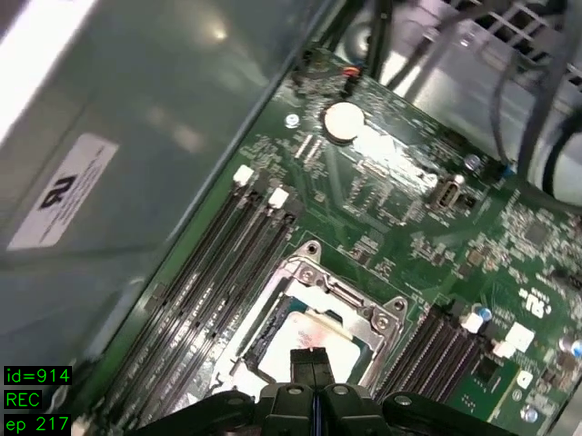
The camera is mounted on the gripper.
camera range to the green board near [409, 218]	19.5 centimetres.
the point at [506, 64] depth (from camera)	20.9 centimetres.
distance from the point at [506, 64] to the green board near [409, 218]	11.1 centimetres.
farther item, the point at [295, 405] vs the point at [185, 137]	The point at [185, 137].
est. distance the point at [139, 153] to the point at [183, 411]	7.3 centimetres.
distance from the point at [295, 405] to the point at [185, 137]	9.4 centimetres.
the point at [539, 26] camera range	18.2 centimetres.
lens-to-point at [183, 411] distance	9.8 centimetres.
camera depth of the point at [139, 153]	10.4 centimetres.
